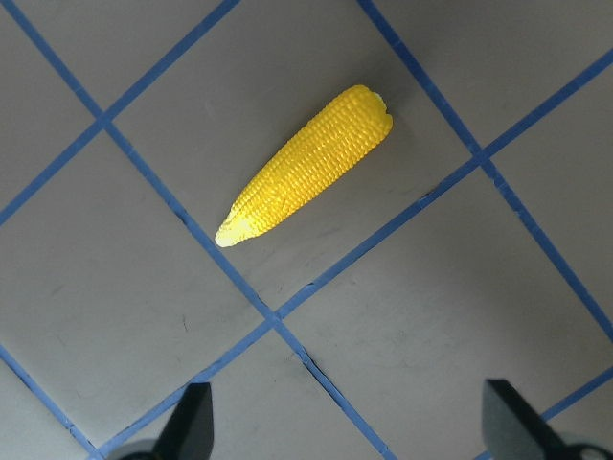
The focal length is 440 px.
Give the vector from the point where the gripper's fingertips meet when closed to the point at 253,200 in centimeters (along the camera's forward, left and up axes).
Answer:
(20.5, 5.9, 8.2)

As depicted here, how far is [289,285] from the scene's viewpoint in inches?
16.39

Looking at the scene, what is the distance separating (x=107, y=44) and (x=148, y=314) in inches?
9.79

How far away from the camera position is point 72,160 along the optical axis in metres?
0.406

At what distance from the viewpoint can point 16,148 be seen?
406 mm

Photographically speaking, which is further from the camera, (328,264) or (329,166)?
(328,264)

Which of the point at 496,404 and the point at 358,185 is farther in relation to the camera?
the point at 358,185

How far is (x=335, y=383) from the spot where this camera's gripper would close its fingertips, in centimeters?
28.6

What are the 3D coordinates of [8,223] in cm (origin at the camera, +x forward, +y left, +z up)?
(42.0, 28.8, 0.5)

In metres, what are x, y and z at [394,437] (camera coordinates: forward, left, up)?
(0.438, -0.083, -0.206)

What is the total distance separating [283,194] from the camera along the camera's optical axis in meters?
0.359

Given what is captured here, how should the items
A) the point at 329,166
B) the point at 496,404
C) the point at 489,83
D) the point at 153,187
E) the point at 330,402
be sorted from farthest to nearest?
the point at 330,402
the point at 153,187
the point at 489,83
the point at 329,166
the point at 496,404

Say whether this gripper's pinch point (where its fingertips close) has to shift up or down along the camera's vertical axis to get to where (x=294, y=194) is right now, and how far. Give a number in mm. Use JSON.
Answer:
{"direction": "up", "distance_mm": 87}

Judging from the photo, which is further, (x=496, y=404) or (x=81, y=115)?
(x=81, y=115)

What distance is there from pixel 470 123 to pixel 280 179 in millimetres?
173

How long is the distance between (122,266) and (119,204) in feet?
0.196

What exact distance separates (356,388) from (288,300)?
110 mm

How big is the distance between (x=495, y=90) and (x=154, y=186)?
0.312m

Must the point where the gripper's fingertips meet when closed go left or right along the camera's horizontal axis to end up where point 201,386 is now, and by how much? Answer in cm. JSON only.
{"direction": "left", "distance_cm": 4.7}

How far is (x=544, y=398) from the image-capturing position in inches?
16.65

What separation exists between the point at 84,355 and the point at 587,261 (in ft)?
1.592

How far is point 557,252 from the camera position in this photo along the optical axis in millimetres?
398

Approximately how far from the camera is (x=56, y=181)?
0.410 meters

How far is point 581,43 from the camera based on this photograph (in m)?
0.366

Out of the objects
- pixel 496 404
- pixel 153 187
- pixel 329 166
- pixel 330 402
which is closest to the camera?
pixel 496 404

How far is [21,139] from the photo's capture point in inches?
15.94

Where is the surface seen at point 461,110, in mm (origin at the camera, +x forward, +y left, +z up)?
(381, -129, 102)
